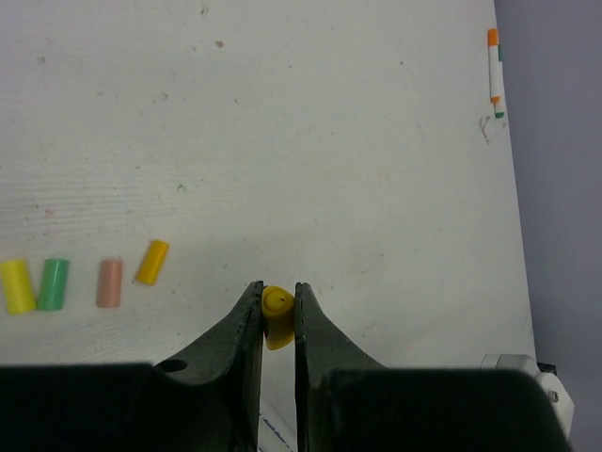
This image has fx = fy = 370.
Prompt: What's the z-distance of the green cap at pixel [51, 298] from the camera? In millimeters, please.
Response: 212

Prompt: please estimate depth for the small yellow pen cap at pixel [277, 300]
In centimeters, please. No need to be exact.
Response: 13

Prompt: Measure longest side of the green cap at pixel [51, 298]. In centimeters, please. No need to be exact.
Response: 3

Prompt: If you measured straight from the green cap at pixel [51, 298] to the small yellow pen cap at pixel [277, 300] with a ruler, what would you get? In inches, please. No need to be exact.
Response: 6

